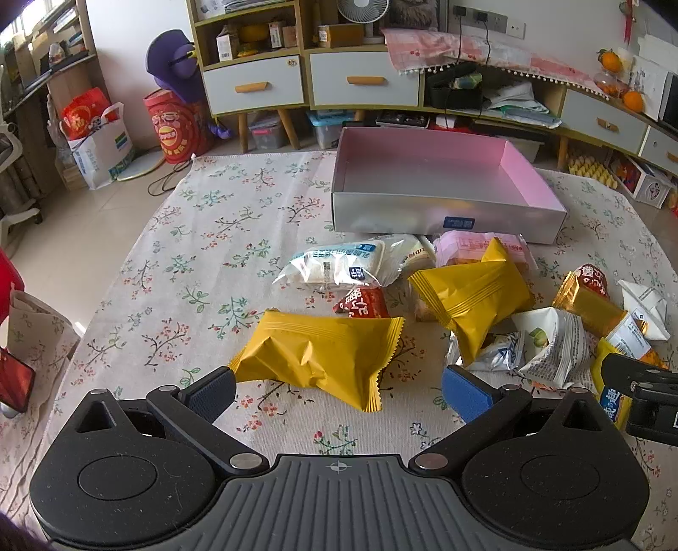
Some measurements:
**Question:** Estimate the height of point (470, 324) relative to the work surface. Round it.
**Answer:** About 4cm.

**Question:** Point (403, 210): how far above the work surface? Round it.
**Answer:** About 4cm.

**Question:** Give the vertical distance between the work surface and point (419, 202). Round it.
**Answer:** About 5cm.

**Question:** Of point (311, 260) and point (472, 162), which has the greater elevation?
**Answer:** Point (311, 260).

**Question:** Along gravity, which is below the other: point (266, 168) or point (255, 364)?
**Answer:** Point (266, 168).

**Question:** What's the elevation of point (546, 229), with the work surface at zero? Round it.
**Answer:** About 3cm.

